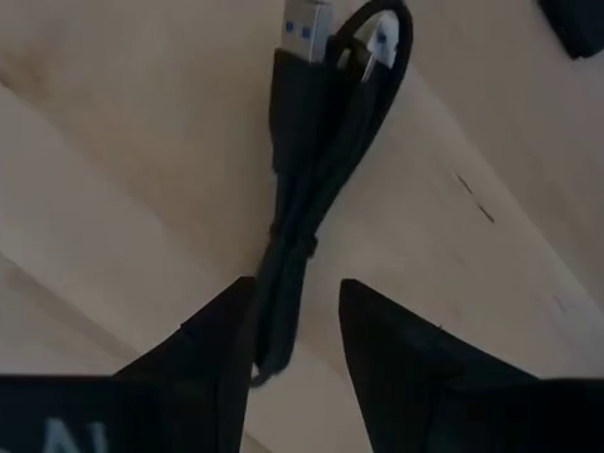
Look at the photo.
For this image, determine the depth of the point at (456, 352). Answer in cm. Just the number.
6.9

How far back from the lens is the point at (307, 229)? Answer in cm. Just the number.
13.5

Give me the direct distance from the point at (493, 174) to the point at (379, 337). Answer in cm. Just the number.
9.9

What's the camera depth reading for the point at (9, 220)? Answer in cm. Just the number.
12.6

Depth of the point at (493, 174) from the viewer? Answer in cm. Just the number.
15.3

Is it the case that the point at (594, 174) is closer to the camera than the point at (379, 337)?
no

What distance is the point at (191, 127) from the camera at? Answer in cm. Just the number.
12.8

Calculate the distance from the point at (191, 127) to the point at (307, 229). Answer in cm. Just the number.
5.0

